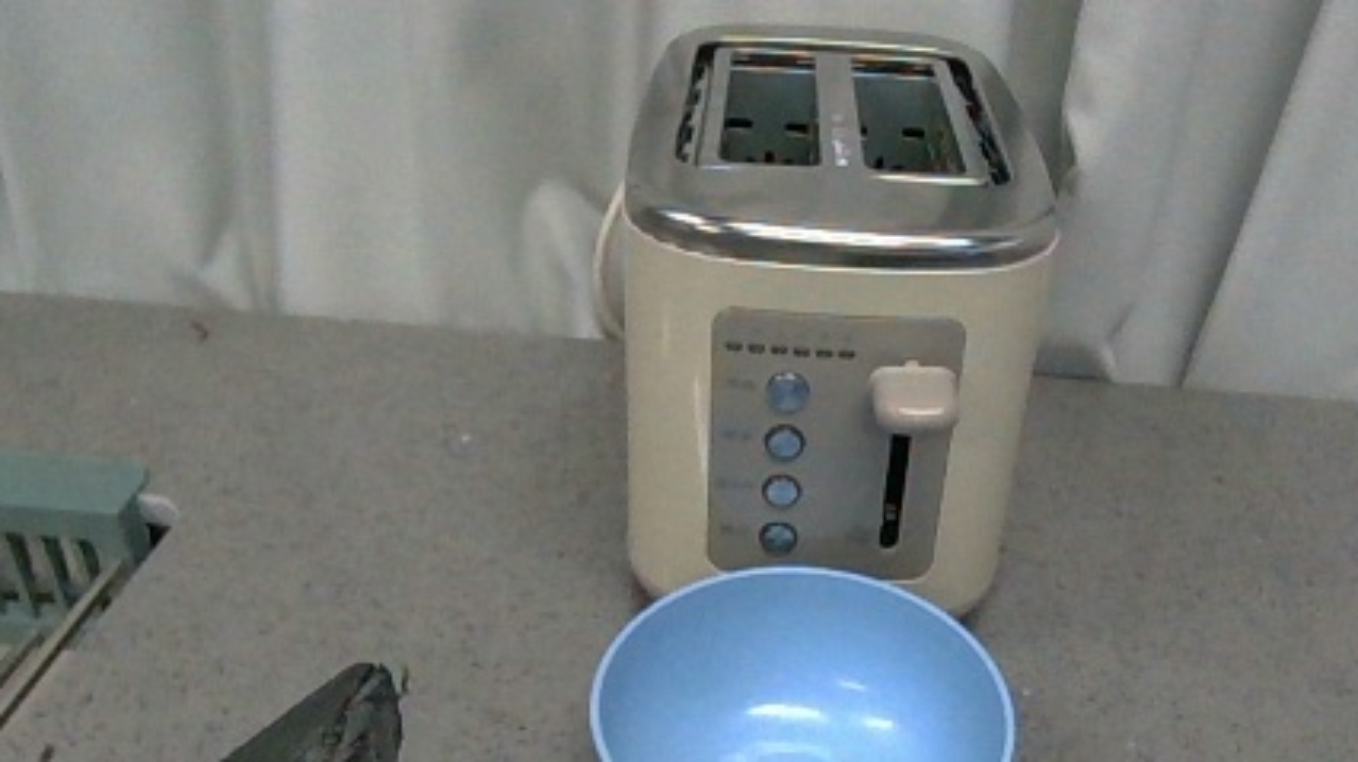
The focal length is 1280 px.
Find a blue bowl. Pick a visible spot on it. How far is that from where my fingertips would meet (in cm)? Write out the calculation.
Where the fingertips would meet: pixel (921, 708), depth ≈ 10.2 cm
Blue bowl: pixel (804, 728), depth ≈ 46.5 cm
Forward = object depth - fingertip depth = 46.5 - 10.2 = 36.3 cm
Right of the fingertips ≈ -0.6 cm
Down from the fingertips ≈ 7.3 cm
Total distance = √(forward² + right² + down²) = √(36.3² + (-0.6)² + 7.3²) = 37.0 cm
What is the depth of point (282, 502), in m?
0.578
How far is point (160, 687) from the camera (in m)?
0.475
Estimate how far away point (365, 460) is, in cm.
60.7
